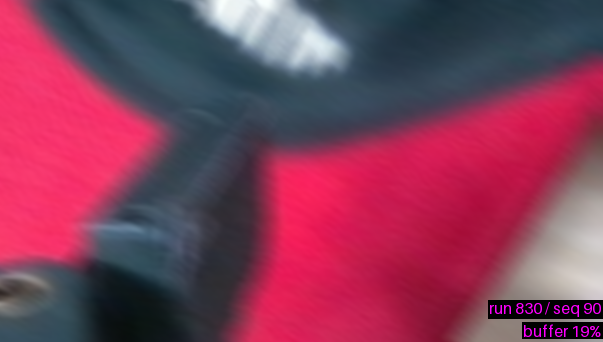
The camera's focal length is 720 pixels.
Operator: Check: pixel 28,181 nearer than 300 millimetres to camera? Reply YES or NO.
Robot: YES
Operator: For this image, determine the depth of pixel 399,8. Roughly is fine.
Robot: 185 millimetres
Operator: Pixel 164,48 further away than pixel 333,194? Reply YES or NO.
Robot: YES
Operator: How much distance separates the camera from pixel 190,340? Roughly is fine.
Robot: 77 millimetres
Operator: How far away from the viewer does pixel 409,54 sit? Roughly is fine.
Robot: 179 millimetres
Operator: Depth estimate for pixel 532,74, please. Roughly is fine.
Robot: 163 millimetres
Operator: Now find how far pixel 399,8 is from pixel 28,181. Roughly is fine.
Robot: 113 millimetres
